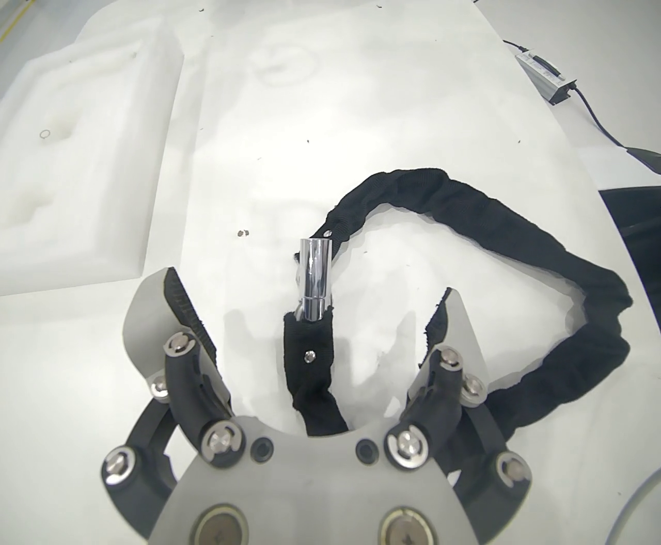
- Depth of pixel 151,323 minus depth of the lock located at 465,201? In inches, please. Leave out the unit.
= -3.3
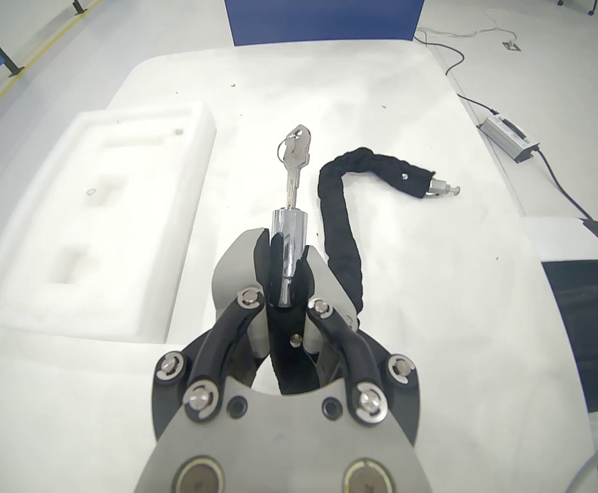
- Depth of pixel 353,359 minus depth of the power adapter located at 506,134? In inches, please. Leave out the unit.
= -37.3
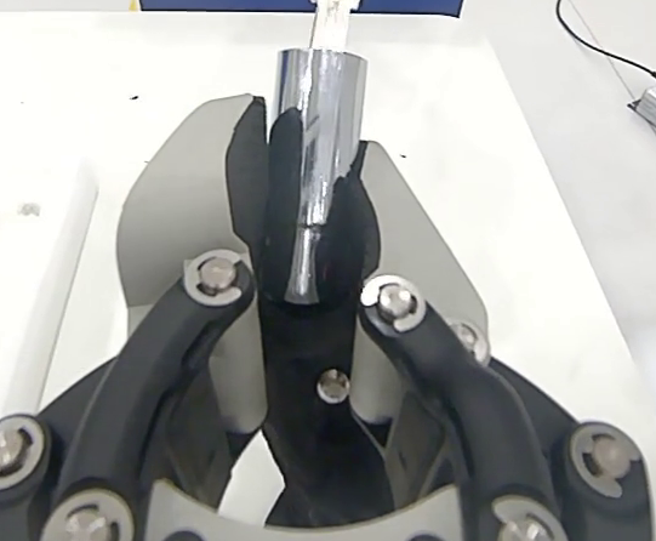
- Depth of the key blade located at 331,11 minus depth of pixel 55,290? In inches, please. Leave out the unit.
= -10.5
